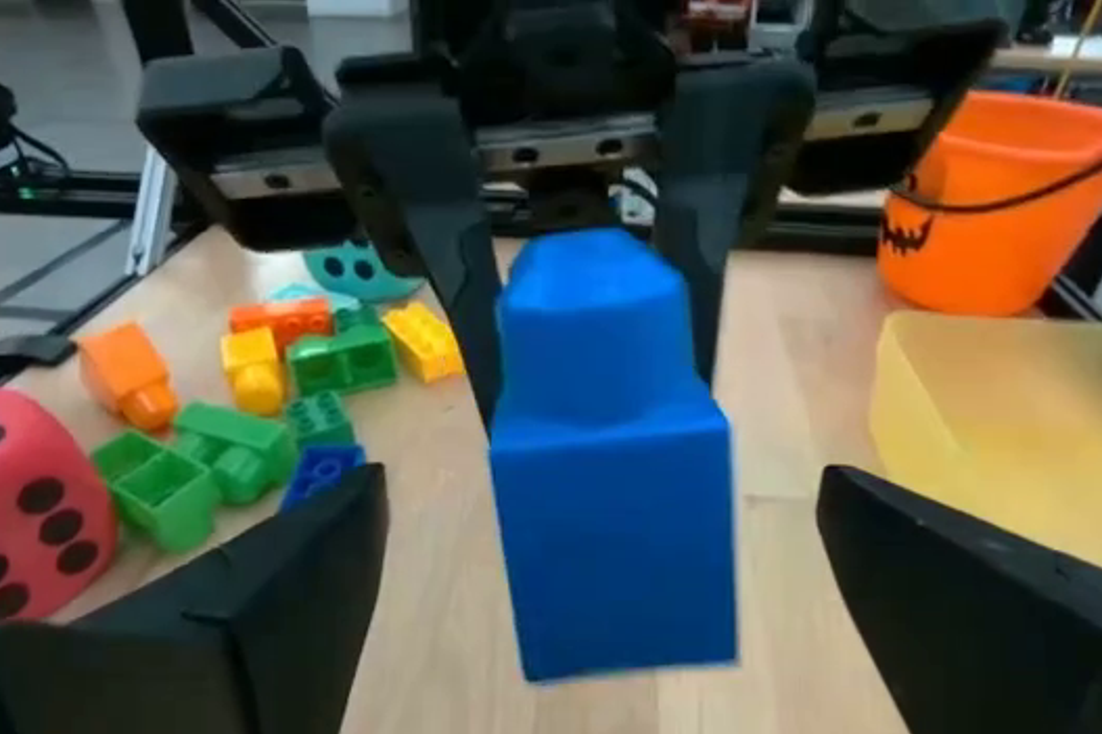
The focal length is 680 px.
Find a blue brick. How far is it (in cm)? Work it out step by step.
Location: (609, 429)
Endpoints: (493, 462), (728, 438)
Span in the image = √((728 - 493)² + (462 - 438)²) = 236 px
Physical span ≈ 3.4 cm
Depth = focal length × physical span / span in the image = 680 × 3.4 / 236 = 9.8 cm
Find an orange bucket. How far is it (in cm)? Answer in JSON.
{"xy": [1031, 157], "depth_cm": 39.9}
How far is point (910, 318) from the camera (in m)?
0.369
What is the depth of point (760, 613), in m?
0.294
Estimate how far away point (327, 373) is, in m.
0.409
